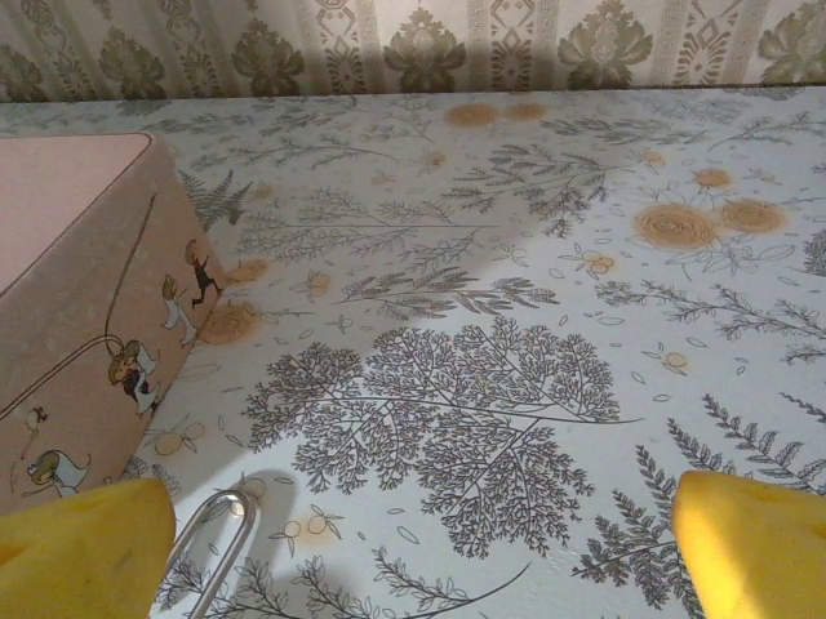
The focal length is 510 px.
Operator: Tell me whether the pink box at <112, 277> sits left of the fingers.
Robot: Yes
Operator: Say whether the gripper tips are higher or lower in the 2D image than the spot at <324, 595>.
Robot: Higher.
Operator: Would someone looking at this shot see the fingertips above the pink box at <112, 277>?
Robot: No.
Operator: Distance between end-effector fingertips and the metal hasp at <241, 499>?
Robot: Roughly 0.121m.
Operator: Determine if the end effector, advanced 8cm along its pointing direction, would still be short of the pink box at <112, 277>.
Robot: Yes
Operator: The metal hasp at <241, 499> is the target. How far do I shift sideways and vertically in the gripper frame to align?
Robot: Left: 0.066m and down: 0.073m.
